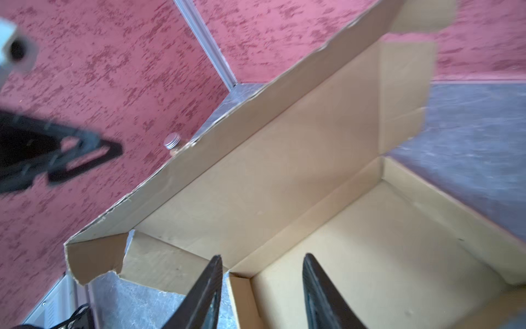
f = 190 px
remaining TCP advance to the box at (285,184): 4.4 inches
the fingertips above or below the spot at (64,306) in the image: above
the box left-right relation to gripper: right
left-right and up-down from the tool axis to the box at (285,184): 1.2 inches right and 1.2 inches down
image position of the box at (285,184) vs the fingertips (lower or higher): higher
